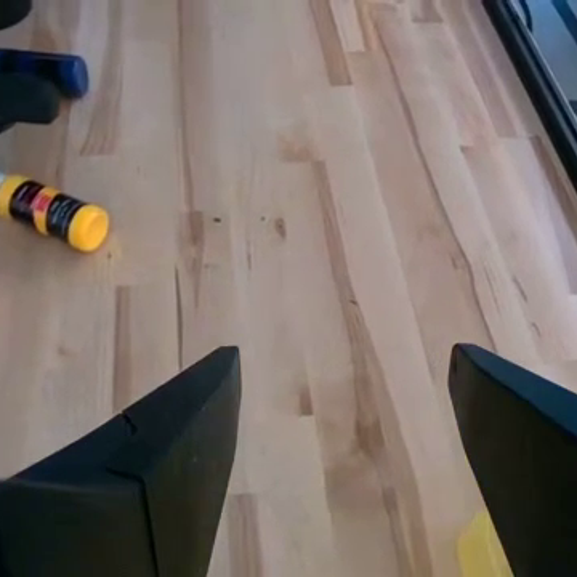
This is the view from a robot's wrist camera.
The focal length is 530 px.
- Suppose the yellow paint bottle at (31, 202) moved straight down the image without any sideways drift. Would it end up in the right half of the frame?
- no
- To find the yellow paint bottle at (31, 202) in a copy of this photo rotated 180 degrees, should you look on the left or right?
- right
